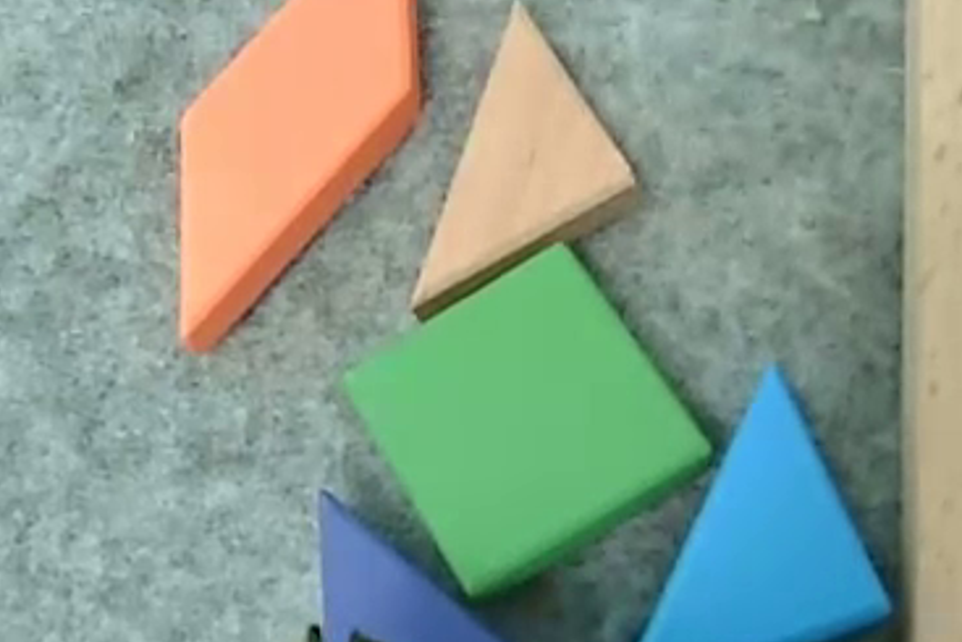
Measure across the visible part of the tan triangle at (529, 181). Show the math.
True span: about 2.4 cm
Endpoints: (461, 157), (622, 214)
Span in pixels = sqrt((622 - 461)^2 + (214 - 157)^2) = 171 px
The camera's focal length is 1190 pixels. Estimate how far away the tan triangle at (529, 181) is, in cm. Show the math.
Depth = focal length * true span / span in pixels = 1190 * 2.4 / 171 = 16.7 cm
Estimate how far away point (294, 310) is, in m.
0.17
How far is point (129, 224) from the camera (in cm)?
17.7
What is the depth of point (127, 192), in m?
0.18
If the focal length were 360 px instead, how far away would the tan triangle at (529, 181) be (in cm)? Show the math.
Depth = focal length * true span / span in pixels = 360 * 2.4 / 171 = 5.1 cm
